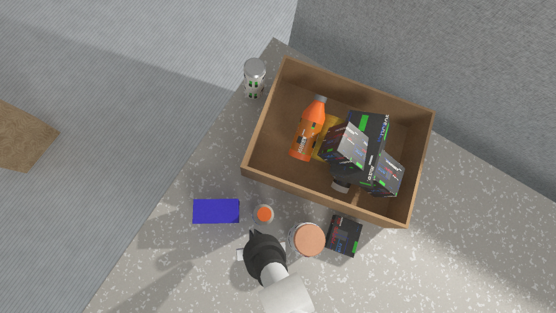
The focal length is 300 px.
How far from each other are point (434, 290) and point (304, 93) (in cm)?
61.7

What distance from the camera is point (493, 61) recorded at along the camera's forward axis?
0.770 m

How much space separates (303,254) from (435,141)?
20.18 inches

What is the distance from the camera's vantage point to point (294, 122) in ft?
2.705

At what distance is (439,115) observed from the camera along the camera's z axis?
106.6cm

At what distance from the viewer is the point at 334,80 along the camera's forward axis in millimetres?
755

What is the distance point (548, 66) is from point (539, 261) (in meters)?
0.509

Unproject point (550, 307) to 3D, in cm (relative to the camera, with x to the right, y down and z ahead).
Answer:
(71.0, 39.4, 78.2)

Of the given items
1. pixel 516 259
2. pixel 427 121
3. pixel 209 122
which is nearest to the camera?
pixel 427 121

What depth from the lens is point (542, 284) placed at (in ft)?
2.603

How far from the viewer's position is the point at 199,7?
191.8cm

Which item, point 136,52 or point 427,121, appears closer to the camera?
point 427,121

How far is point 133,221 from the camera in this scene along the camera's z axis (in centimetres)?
160.0

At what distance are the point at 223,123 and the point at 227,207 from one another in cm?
24.3

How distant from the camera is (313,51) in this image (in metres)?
1.136

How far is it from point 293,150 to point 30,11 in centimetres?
206.6

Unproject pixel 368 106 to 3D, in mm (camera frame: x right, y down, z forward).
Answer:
(248, -136, 818)

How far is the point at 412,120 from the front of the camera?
807mm

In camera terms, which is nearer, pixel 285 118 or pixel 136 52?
pixel 285 118

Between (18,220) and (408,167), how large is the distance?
187.2 cm

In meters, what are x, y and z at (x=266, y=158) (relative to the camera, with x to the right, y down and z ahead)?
(-0.030, 0.004, 0.795)

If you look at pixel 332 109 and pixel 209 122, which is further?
pixel 209 122

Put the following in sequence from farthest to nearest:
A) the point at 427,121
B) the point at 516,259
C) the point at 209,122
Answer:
the point at 209,122 > the point at 516,259 > the point at 427,121
